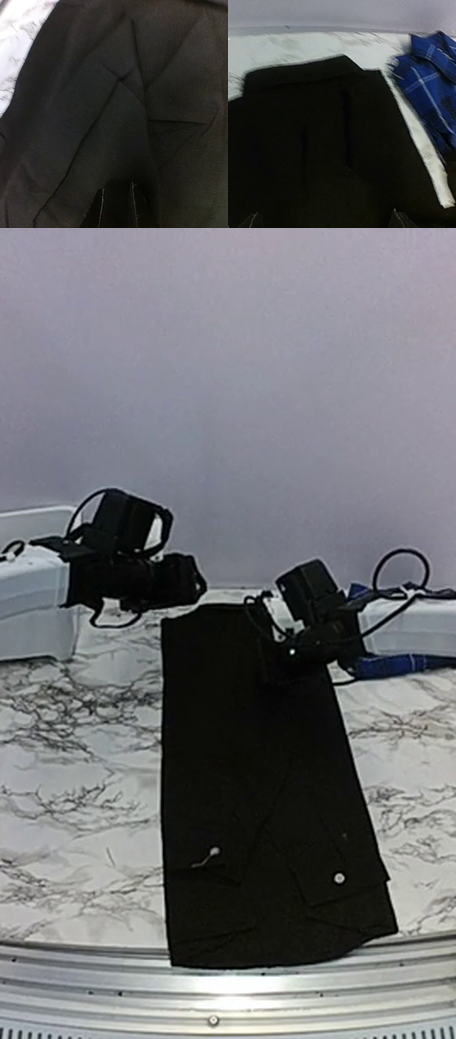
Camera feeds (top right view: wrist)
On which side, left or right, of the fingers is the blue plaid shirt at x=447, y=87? Right, judging by the image.
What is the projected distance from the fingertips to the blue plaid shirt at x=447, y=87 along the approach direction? Looks like 29 cm.
